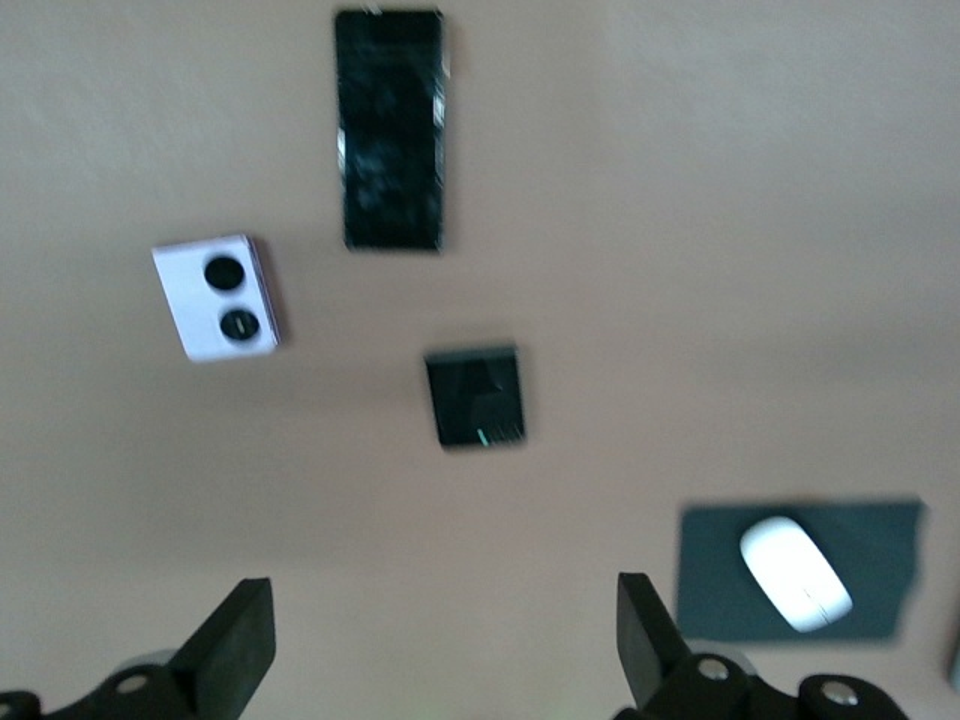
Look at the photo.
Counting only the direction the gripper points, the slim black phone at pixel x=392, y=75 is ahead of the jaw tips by 10 inches.
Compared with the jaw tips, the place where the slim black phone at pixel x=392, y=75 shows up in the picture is higher.
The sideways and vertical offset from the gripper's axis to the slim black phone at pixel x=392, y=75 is 2 inches to the left and 9 inches up.
